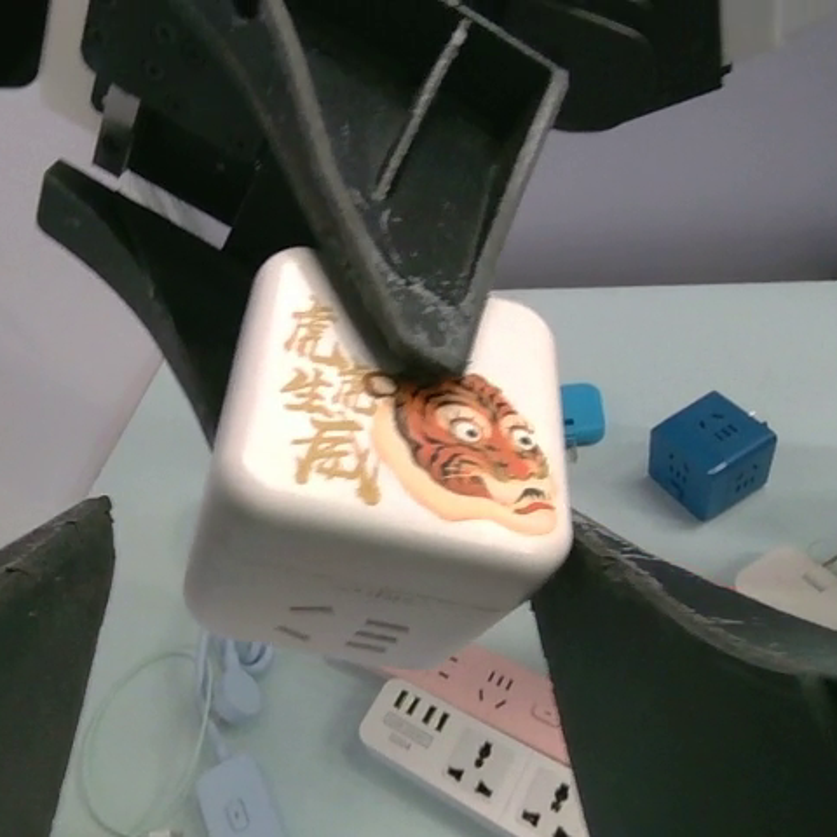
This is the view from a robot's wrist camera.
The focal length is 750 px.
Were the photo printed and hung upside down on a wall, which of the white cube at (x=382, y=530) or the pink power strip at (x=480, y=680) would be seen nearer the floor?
the white cube
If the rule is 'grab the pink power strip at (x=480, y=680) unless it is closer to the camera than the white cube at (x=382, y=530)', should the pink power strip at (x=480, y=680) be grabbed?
yes
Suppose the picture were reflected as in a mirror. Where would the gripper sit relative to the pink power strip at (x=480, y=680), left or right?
right
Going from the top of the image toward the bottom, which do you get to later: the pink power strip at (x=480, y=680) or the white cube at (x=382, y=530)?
the pink power strip
